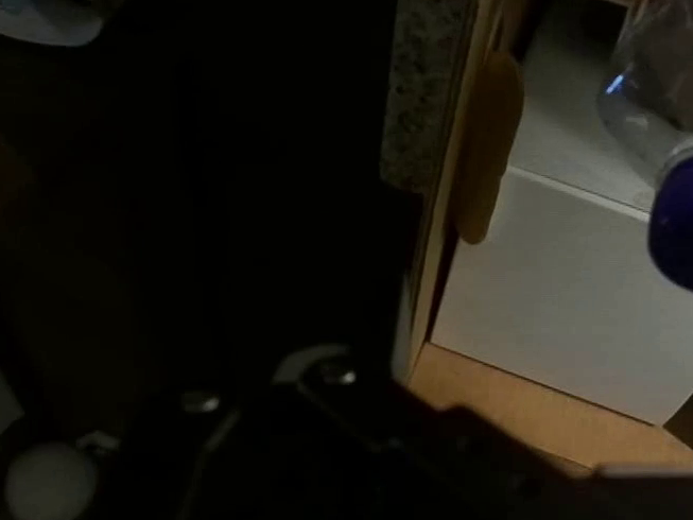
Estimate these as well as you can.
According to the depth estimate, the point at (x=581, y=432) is 421 millimeters from the camera.
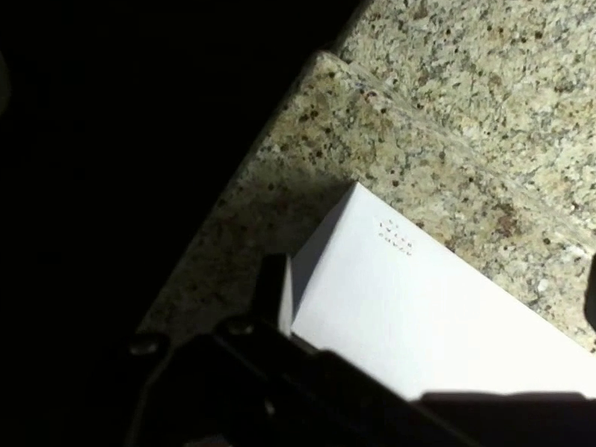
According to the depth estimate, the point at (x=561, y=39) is 542 millimeters from the camera.
